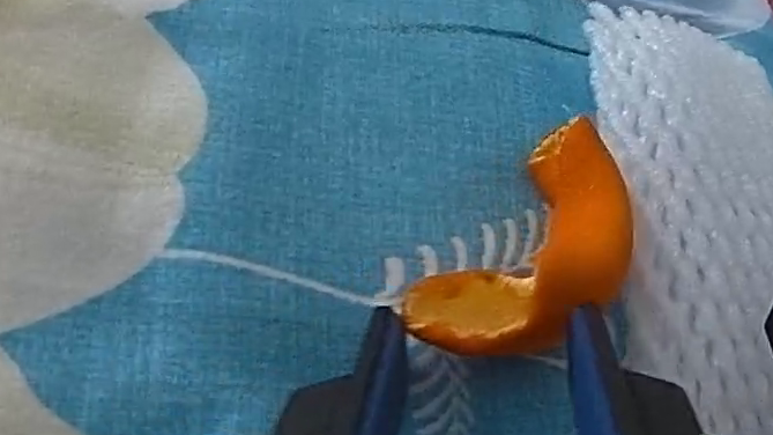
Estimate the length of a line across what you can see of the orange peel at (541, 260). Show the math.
Real size ≈ 4.8 cm
Edges: (457, 353), (621, 173)
Size in pixels = √((621 − 457)² + (353 − 173)²) = 244 px
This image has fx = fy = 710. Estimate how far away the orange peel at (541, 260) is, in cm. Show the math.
Distance from the camera = focal length × real size ÷ size in pixels = 710 × 4.8 ÷ 244 = 14.0 cm
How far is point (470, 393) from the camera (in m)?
0.13
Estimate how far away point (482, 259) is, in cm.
14.4
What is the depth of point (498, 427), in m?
0.13
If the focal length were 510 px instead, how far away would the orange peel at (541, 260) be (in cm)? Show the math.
Distance from the camera = focal length × real size ÷ size in pixels = 510 × 4.8 ÷ 244 = 10.0 cm
